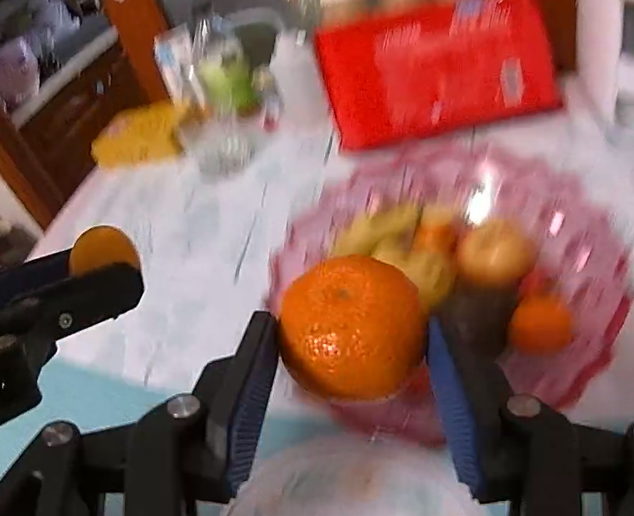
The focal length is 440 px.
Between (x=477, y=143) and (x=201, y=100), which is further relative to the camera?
(x=201, y=100)

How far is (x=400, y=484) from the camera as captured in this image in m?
0.277

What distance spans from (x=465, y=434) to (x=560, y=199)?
31.4 centimetres

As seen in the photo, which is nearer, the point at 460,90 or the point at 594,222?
the point at 594,222

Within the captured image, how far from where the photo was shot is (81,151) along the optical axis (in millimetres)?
1436

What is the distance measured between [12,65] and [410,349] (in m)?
1.626

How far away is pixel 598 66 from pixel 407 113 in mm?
241

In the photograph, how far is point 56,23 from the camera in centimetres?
131.3

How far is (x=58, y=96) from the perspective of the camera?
4.258 ft

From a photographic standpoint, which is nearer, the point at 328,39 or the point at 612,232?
the point at 612,232

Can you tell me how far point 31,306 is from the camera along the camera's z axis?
109 mm

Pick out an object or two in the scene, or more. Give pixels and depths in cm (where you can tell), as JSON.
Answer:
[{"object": "apple", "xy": [495, 251], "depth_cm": 30.9}, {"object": "pink glass fruit dish", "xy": [599, 259]}, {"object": "dimpled mandarin", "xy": [351, 324], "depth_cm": 11.0}]

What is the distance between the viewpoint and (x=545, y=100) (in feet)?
1.488

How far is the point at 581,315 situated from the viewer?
0.272 meters

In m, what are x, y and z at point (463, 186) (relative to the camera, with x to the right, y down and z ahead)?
(0.136, -0.065, 0.388)

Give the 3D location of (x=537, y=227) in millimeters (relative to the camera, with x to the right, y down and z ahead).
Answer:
(190, -23, 343)

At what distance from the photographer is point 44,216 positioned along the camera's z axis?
1265 millimetres

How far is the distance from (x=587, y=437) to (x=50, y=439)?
0.351 feet
